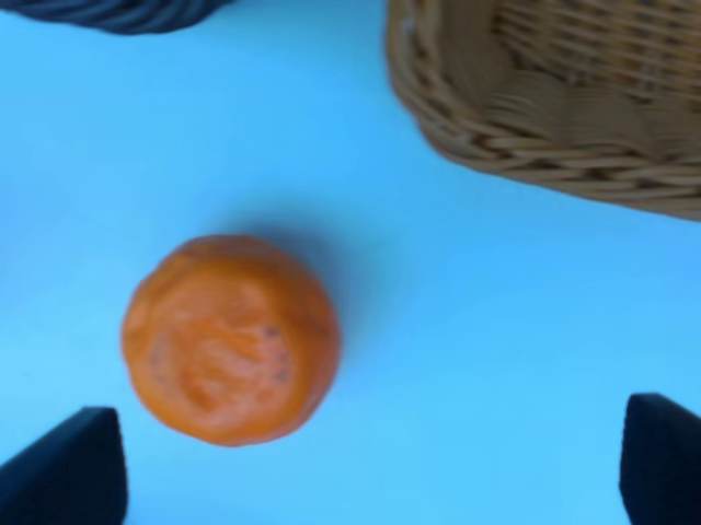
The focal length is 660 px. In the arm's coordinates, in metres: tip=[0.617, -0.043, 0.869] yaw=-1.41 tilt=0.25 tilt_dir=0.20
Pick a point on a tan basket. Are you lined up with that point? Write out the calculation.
Tan basket: pixel (575, 66)
Going straight down, the gripper lands at: (364, 293)
Gap right in the picture ≈ 0.074 m
Gap up in the picture ≈ 0.083 m
Picture right, in the arm's axes = (cos(yaw), sin(yaw)) = (cos(-1.41), sin(-1.41)) = (0.160, -0.987)
Picture up, in the arm's axes = (-sin(yaw), cos(yaw)) = (0.987, 0.160)
Move = gap right × picture right + gap up × picture up = 0.074 × (0.160, -0.987) + 0.083 × (0.987, 0.160) = (0.094, -0.060) m
New position = tip + move = (0.617, -0.043) + (0.094, -0.060) = (0.711, -0.103) m
Distance to move = √(0.094² + (-0.060)²) = 0.112 m
Lined up (within 0.02 m)? 0.112 ≥ 0.02, so no
